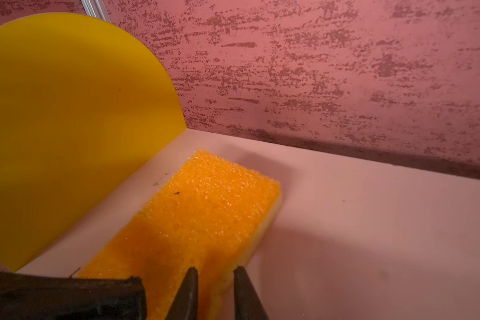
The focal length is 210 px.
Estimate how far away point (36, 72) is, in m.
0.14
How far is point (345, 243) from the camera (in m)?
0.12
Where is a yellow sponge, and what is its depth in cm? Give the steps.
Location: (203, 222)
Opposite edges: (126, 226), (230, 282)
Apparent size = √((230 - 126)² + (282 - 226)²) = 118 px
Physical size ≈ 6.6 cm
Distance = focal length × physical size / apparent size = 210 × 6.6 / 118 = 11.7 cm
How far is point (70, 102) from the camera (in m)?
0.15
